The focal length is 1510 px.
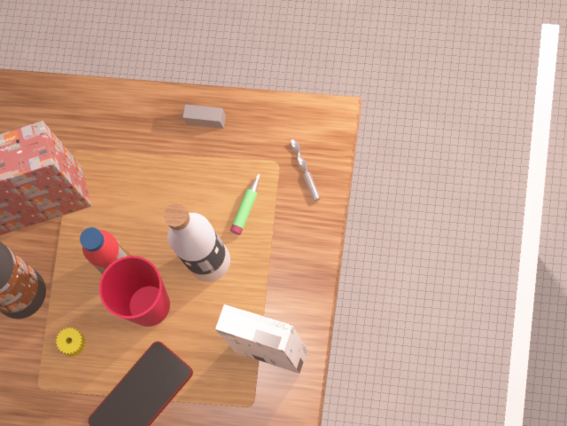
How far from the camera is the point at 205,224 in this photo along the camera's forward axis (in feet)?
6.464

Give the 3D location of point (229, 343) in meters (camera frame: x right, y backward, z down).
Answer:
(-0.071, -2.005, 0.173)

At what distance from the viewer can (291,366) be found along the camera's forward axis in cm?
200.8

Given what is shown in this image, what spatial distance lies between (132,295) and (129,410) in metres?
0.161

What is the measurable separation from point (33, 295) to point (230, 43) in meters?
1.152

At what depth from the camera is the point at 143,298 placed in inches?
83.09

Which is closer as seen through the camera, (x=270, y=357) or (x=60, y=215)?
(x=270, y=357)

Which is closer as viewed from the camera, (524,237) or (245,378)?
(524,237)

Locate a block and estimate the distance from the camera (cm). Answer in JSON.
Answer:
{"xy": [204, 116], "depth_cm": 214.8}

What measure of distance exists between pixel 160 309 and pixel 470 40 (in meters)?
1.241

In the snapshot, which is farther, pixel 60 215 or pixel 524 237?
pixel 60 215

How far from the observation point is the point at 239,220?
2110mm

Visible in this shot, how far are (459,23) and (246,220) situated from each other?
1.094 meters

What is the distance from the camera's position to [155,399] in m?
2.064

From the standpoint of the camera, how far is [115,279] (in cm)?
204.5

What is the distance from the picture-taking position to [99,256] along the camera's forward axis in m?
2.017

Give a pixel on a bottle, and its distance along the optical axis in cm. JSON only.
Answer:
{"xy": [101, 248], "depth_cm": 200.6}

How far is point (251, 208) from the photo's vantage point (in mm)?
2120

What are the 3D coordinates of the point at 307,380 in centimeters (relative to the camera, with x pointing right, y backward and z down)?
(3.3, -205.4, 22.7)
